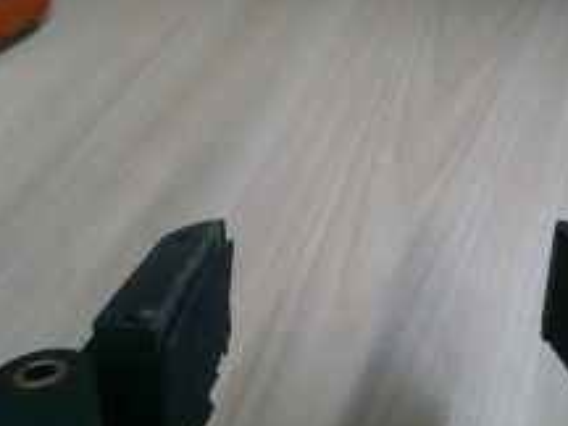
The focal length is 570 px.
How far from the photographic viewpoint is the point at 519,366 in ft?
0.433

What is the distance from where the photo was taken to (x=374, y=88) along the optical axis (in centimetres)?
16.9

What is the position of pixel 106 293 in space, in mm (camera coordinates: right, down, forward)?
(-39, 18, 130)

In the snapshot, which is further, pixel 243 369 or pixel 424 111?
pixel 424 111

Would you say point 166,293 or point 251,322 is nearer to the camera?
point 166,293

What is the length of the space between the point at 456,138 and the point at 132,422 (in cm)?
12.6

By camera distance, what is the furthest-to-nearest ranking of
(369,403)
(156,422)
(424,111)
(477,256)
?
1. (424,111)
2. (477,256)
3. (369,403)
4. (156,422)

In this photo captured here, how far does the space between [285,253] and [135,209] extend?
0.037 meters

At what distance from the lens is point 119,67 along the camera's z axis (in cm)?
16.1

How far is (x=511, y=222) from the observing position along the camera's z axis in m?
0.152

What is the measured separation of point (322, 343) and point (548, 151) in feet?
0.306

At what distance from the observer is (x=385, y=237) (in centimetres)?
14.5

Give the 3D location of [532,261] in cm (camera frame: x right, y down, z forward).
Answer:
(6.7, 1.3, 14.7)

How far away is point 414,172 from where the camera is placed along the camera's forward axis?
15.6cm

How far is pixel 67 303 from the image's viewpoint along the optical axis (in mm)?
128

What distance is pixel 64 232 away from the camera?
0.136m

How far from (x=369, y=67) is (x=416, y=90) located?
0.053 feet

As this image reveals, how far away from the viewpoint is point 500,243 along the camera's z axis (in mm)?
148

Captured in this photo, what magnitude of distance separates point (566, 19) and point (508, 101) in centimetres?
5.2

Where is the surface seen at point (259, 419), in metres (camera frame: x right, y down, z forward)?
(-0.005, 0.044, 0.120)

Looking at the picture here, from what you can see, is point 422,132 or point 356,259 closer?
point 356,259

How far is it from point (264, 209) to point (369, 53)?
0.214ft

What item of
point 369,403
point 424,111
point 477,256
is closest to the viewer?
point 369,403
